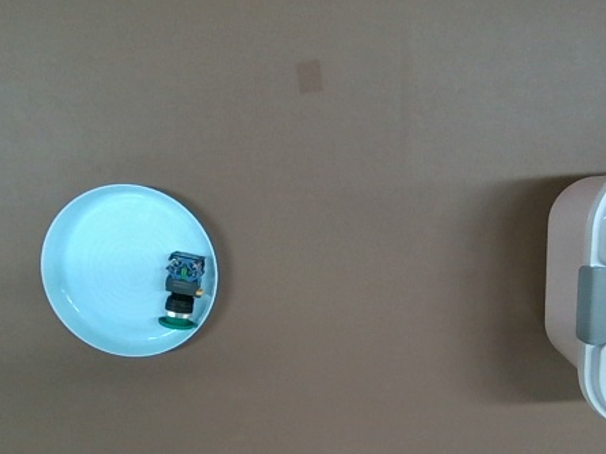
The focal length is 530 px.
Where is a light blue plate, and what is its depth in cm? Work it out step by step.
Position in the image: (113, 239)
Endpoints: (41, 270), (217, 270)
Size in pixels = 217 - 41 = 176 px
Real size: about 18.6 cm
Distance from the camera = focal length * real size / size in pixels = 530 * 18.6 / 176 = 56.0 cm
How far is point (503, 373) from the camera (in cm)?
59.8
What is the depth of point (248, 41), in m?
0.518
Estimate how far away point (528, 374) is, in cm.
59.9
